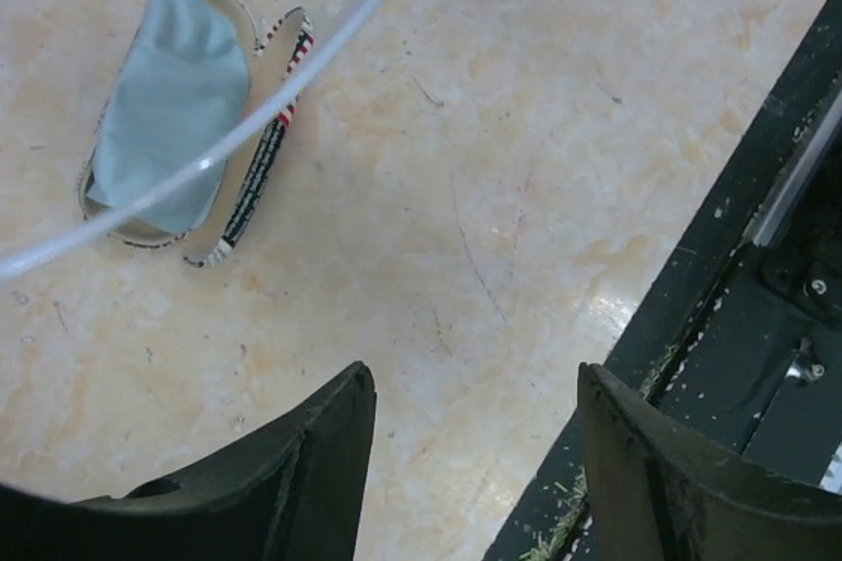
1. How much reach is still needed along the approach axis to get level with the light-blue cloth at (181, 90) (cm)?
about 22 centimeters
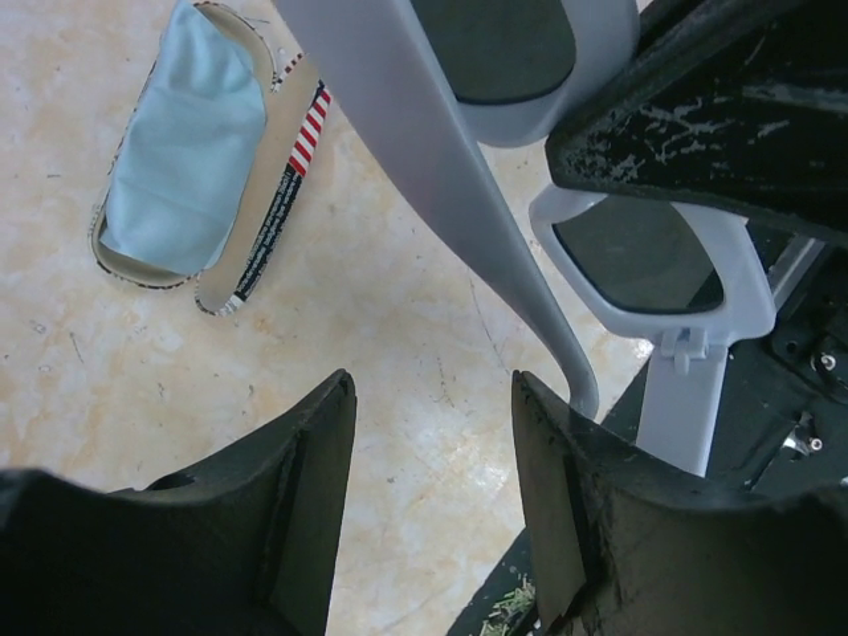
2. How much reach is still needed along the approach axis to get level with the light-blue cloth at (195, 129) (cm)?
about 17 centimeters
